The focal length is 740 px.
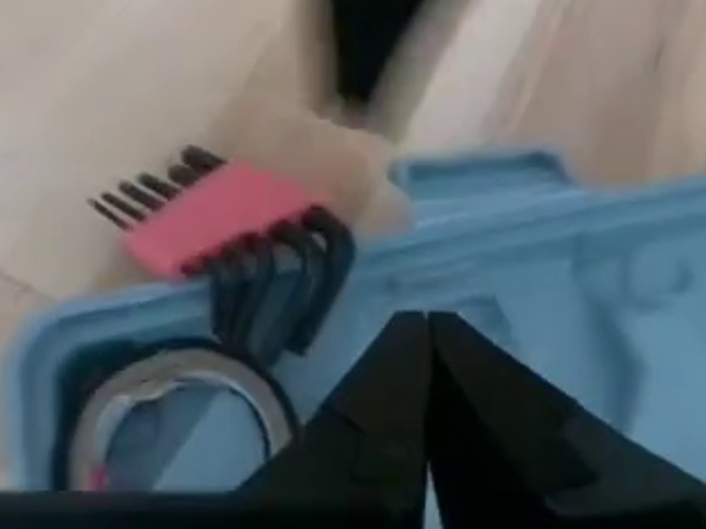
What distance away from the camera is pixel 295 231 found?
0.16 metres

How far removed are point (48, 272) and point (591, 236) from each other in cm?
12.7

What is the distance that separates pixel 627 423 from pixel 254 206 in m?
0.10

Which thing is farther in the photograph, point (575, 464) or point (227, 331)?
point (227, 331)

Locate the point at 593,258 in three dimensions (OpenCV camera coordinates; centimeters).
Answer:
(5.8, -0.2, 17.8)

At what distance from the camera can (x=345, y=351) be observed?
0.535 feet

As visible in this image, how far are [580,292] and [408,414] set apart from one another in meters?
0.11

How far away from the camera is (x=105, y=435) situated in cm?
14.7

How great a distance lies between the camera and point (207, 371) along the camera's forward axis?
0.15 metres

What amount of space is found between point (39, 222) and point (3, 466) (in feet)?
0.18

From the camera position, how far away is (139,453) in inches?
5.91

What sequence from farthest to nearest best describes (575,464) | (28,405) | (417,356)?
(28,405), (417,356), (575,464)

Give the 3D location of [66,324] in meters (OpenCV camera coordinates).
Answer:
(-0.058, 0.012, 0.151)

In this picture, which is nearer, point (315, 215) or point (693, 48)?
point (315, 215)

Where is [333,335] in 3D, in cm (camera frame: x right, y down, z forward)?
(-0.4, 1.6, 16.4)

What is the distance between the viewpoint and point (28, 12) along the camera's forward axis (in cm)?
19.1

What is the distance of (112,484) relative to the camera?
0.15 m

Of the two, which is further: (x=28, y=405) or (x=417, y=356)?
(x=28, y=405)

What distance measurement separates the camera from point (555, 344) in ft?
0.55

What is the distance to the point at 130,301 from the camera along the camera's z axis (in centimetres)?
15.2

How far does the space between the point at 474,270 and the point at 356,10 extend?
0.258 ft

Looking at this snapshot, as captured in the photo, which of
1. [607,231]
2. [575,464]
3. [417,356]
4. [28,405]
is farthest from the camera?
[607,231]

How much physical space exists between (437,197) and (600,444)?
0.380 feet
